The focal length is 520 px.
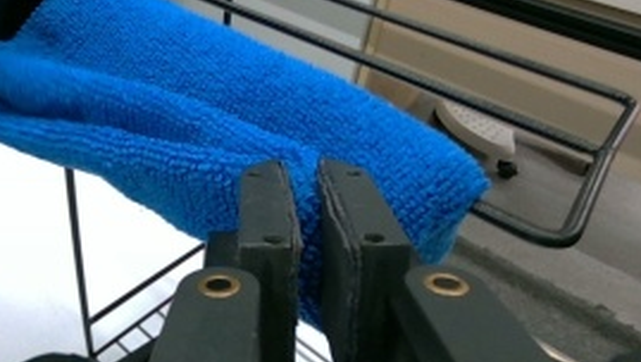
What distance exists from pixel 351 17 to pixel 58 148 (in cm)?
144.5

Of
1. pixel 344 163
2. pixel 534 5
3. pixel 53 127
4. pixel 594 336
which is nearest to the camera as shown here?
pixel 344 163

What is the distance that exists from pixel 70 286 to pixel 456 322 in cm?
40.1

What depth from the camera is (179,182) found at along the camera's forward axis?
11.7 cm

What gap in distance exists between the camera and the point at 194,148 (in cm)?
12.1

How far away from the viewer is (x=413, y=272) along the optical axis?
0.073 m

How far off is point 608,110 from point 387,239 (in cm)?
136.6

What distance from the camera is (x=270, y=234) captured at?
0.253 feet

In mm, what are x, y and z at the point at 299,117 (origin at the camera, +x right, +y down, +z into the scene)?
(-6, -17, 137)

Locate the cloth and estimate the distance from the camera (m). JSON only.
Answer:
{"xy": [203, 110], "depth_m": 0.130}

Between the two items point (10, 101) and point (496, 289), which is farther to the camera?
point (496, 289)

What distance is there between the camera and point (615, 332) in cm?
135.9

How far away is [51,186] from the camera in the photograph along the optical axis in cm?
47.8

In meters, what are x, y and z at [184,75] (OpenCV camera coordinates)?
(-0.041, -0.032, 0.152)

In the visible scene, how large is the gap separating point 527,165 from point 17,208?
5.833ft

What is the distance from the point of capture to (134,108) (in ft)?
0.424

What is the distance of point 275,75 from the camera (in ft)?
0.483

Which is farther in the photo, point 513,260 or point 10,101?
point 513,260
